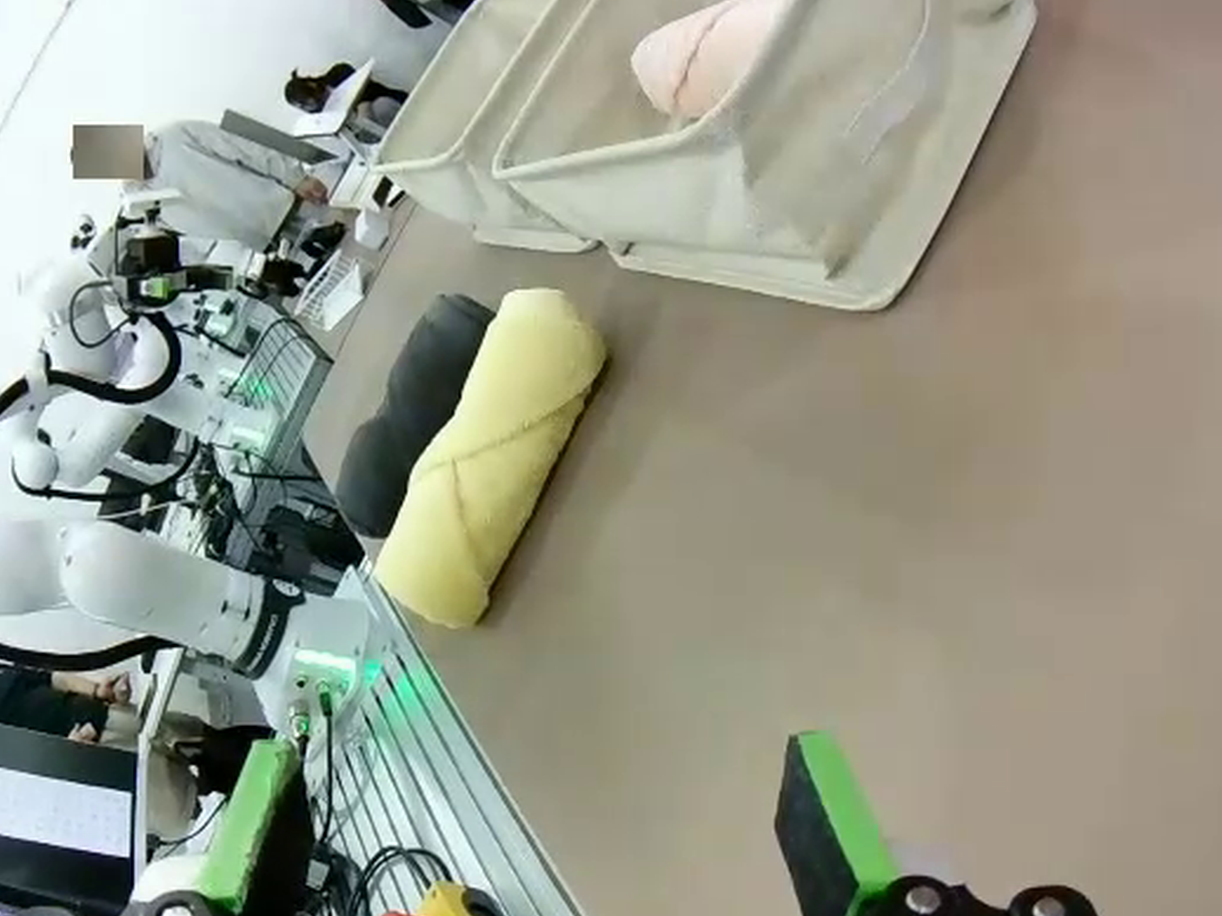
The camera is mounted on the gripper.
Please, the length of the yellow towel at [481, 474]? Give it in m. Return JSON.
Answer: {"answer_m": 0.218}
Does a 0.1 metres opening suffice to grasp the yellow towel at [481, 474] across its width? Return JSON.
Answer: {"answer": true}
